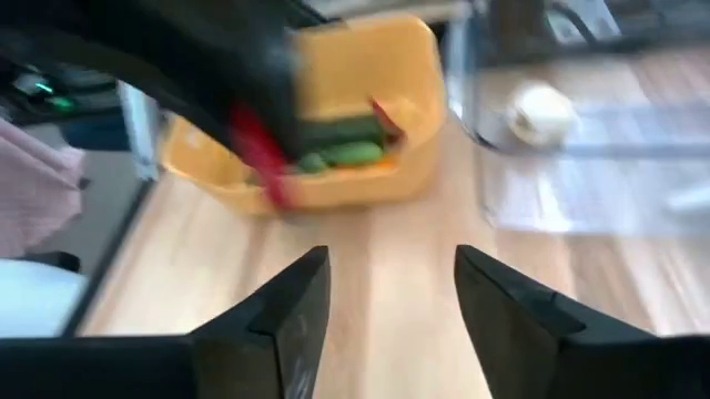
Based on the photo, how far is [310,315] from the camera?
7.8 cm

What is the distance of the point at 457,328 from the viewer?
0.225 metres

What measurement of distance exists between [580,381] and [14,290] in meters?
0.718

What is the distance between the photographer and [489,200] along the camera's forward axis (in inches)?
10.78

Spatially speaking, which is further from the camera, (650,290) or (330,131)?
(330,131)

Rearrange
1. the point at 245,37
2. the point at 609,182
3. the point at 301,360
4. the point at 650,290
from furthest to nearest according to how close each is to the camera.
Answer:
the point at 609,182, the point at 650,290, the point at 245,37, the point at 301,360

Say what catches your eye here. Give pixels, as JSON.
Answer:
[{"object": "yellow basket", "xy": [332, 111]}]

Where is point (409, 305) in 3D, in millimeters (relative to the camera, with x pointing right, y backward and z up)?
(34, -241, -69)

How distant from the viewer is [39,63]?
105 millimetres

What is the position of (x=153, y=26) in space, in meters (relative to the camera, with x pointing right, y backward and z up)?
(-0.056, -0.097, 0.048)

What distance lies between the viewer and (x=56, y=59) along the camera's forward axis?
0.339ft

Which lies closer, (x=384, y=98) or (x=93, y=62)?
(x=93, y=62)

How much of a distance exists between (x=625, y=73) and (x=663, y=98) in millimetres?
40

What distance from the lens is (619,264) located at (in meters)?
0.226

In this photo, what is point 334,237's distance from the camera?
0.285m

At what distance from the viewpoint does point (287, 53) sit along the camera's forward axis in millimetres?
115

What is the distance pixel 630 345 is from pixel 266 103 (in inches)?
4.13

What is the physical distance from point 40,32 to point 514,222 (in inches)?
10.34
